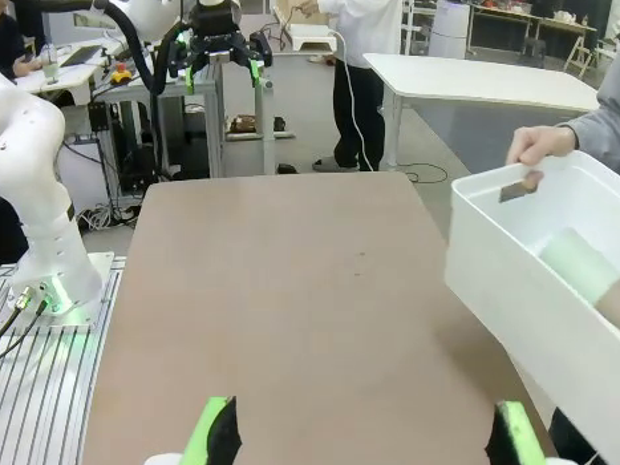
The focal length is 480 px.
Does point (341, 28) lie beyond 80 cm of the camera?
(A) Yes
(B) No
A
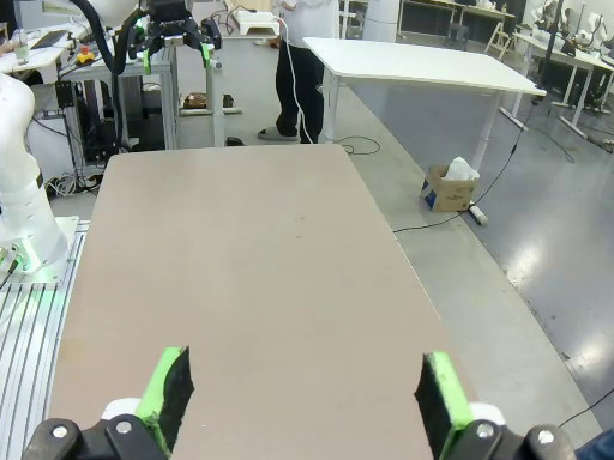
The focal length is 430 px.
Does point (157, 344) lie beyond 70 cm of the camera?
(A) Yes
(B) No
B
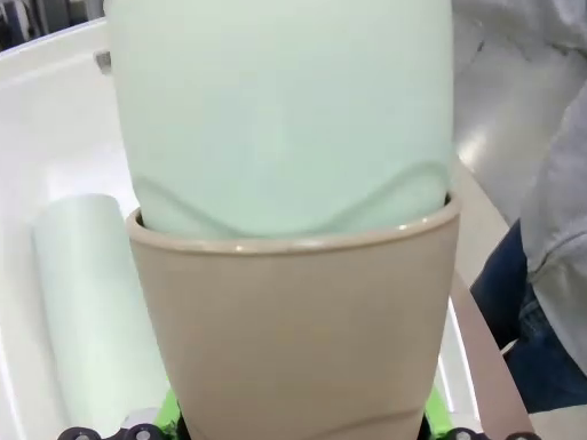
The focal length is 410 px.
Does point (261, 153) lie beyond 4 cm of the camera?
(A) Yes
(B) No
A
